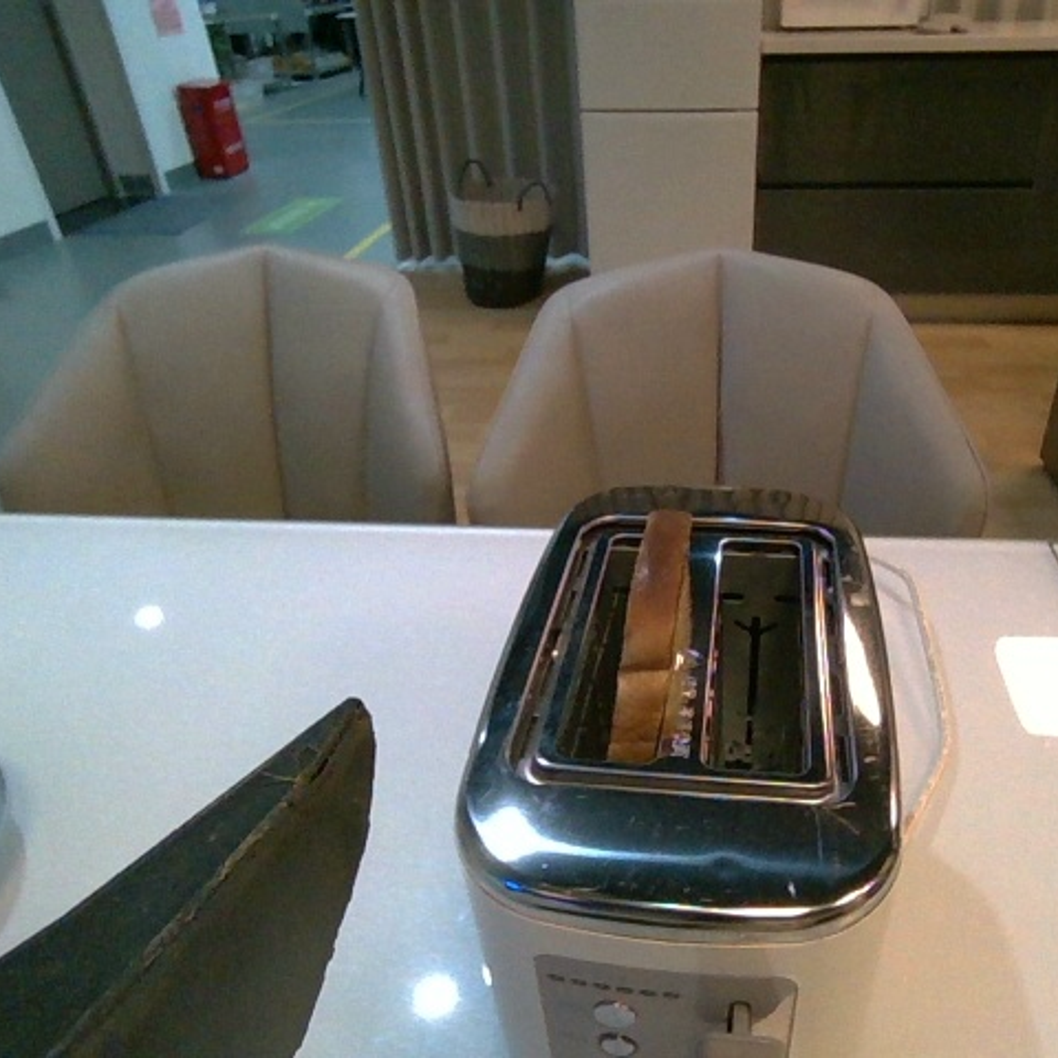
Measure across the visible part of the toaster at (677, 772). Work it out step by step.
Actual size ≈ 15.1 cm
Edge pixels: (466, 772), (895, 772)
Size in the image = 895 − 466 = 429 px
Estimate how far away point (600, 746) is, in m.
0.34
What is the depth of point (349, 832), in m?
0.09
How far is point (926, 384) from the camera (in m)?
0.86
